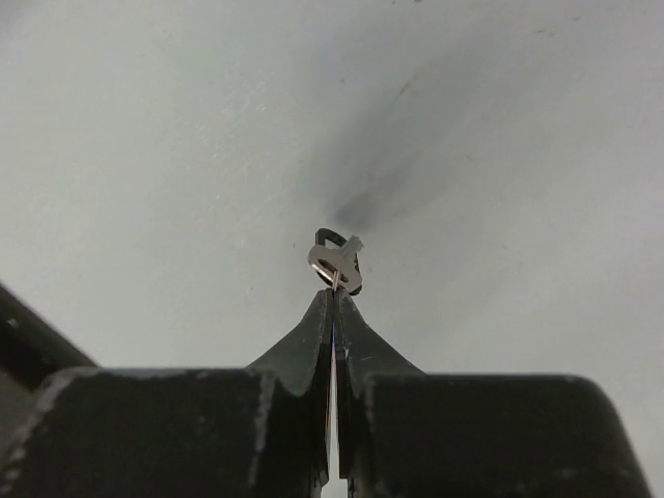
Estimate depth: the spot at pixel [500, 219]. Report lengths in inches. 8.6
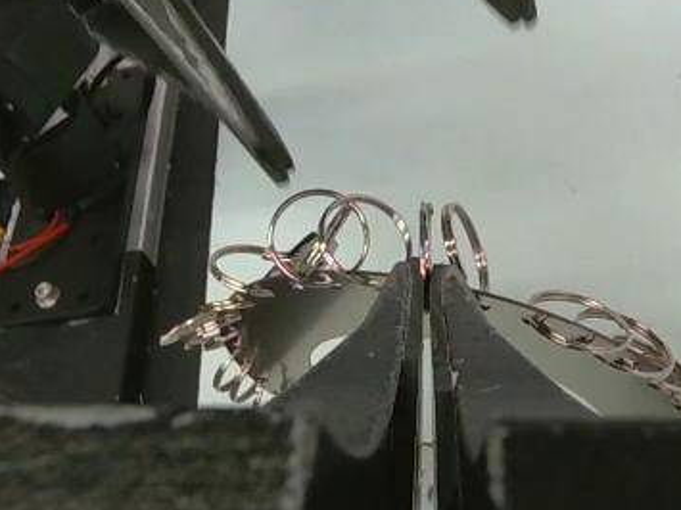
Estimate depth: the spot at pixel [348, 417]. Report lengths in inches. 3.1
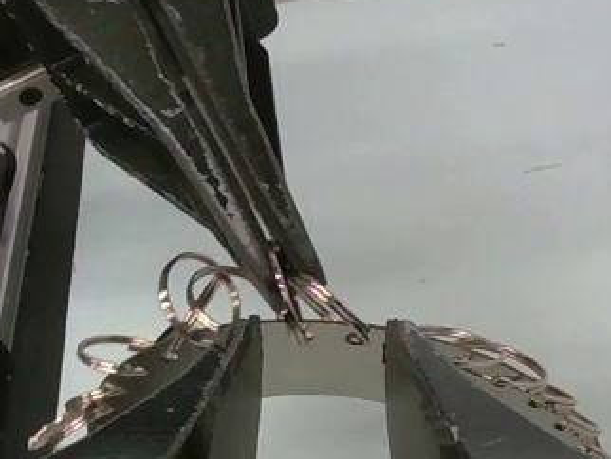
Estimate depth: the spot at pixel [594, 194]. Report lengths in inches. 18.6
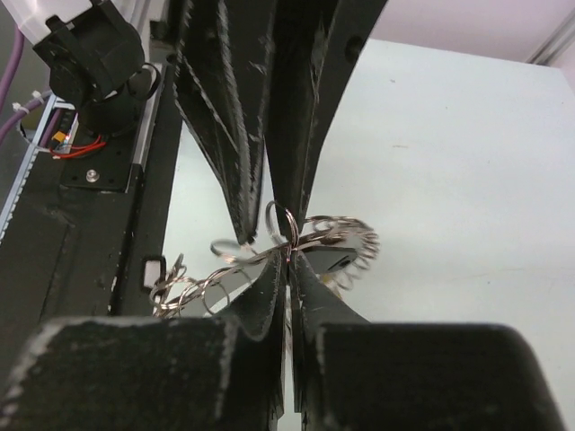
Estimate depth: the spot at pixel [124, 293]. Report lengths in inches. 14.2
